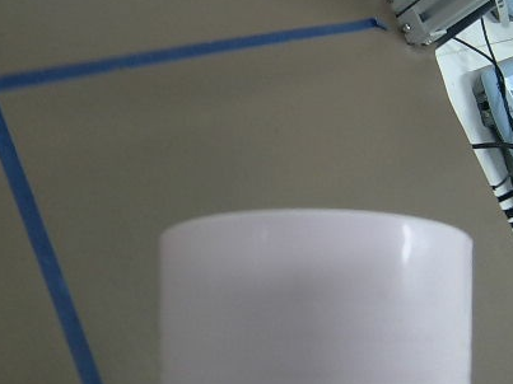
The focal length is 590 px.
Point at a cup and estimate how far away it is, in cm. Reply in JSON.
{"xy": [315, 341], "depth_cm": 10.0}
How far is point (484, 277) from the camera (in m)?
0.50
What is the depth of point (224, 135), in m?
0.41
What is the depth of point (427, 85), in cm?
54.5
